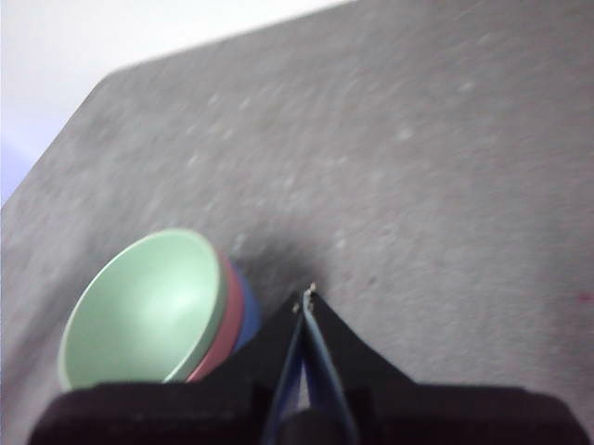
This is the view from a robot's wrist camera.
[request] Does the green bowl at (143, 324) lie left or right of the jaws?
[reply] Left.
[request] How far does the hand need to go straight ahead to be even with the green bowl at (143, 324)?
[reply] 21.2 centimeters.
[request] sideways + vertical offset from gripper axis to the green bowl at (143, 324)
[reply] Left by 14.8 centimeters, down by 15.6 centimeters.
